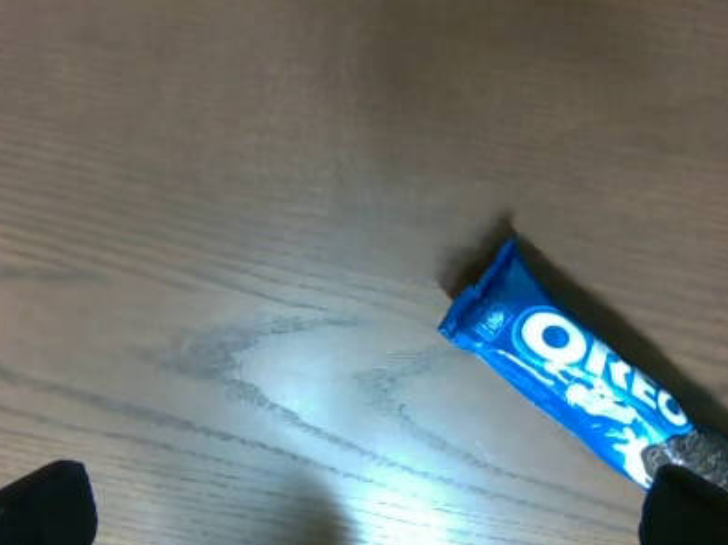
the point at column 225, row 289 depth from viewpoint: 31 cm.
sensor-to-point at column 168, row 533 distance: 33 cm.
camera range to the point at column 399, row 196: 30 cm.
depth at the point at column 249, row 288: 31 cm.
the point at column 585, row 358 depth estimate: 27 cm.
